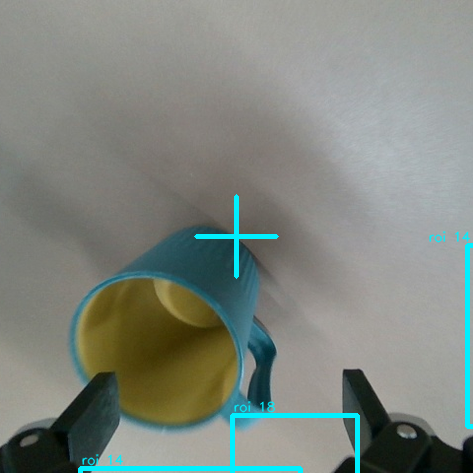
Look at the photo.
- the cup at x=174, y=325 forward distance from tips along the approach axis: 8 centimeters
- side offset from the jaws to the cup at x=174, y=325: 4 centimeters to the left
